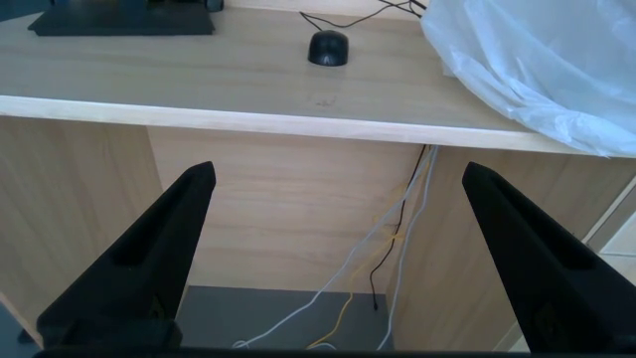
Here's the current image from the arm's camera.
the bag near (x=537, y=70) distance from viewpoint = 0.272 m.
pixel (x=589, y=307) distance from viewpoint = 0.068 m.
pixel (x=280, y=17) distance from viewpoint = 0.537 m.
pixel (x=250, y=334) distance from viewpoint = 1.053 m.
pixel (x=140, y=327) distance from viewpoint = 0.063 m.
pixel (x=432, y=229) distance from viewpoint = 0.806 m.
